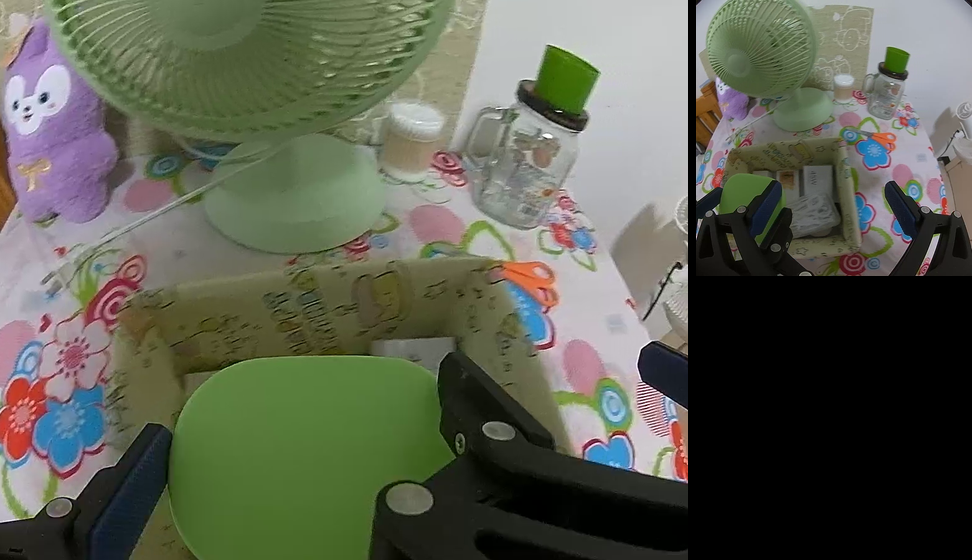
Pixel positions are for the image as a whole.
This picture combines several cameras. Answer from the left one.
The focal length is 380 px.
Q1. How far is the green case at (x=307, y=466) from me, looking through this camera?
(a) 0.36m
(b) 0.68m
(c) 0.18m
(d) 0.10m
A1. (d) 0.10m

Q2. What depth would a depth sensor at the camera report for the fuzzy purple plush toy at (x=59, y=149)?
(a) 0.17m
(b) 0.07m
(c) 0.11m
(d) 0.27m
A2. (d) 0.27m

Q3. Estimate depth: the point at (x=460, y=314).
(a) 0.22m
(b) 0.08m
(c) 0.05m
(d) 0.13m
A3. (a) 0.22m

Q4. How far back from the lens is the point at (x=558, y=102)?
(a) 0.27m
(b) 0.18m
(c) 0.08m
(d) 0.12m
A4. (a) 0.27m

